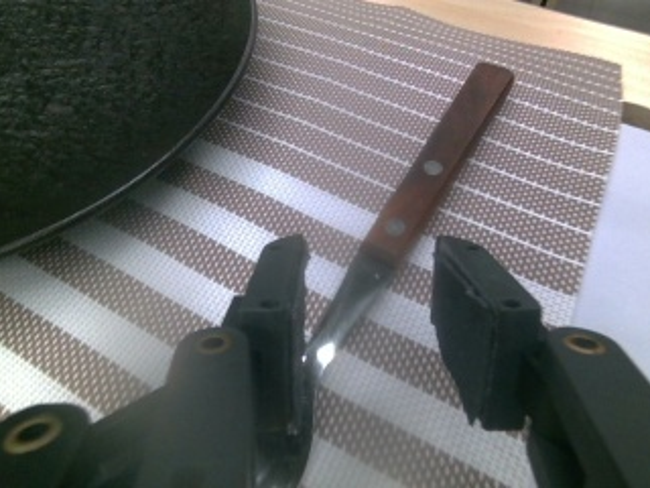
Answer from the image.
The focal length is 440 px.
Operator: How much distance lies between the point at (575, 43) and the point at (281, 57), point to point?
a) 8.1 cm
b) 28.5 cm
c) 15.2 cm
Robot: c)
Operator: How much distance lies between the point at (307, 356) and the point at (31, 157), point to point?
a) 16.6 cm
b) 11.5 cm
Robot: b)
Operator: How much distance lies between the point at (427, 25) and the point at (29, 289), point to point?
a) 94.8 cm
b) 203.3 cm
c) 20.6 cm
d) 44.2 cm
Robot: c)
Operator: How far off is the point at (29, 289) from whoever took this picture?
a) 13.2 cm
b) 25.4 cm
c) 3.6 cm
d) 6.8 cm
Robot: a)
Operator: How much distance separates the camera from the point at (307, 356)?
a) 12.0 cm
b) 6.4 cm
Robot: a)
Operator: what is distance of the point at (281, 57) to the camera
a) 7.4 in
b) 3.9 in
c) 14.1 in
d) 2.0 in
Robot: a)
